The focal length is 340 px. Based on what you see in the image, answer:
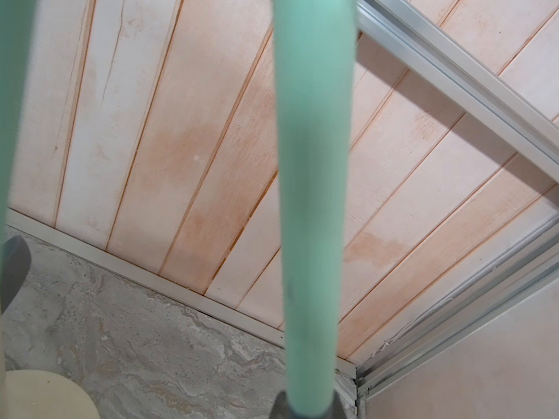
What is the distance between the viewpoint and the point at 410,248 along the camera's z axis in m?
0.392

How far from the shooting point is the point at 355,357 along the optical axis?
1.684ft

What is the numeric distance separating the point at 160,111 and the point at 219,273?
0.653ft

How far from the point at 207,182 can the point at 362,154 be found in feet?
0.555

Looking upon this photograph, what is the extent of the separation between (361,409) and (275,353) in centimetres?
16.5

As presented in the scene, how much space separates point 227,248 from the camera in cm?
42.5

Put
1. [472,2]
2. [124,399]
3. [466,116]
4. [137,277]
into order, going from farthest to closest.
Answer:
[137,277], [124,399], [466,116], [472,2]

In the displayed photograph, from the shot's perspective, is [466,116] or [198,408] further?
[198,408]

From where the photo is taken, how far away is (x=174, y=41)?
314 mm

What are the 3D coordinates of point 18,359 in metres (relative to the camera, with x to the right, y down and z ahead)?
(-0.240, 0.131, 0.335)

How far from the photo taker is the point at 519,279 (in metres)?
0.341

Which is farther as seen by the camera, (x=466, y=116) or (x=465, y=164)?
(x=465, y=164)

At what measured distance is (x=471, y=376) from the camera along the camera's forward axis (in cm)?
37.8

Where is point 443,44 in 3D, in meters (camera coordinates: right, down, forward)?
(0.119, -0.112, 0.238)

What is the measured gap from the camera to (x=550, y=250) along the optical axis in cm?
32.2

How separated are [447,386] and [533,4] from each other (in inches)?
15.25

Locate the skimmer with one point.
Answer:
[311, 155]

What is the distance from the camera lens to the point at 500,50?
257 millimetres
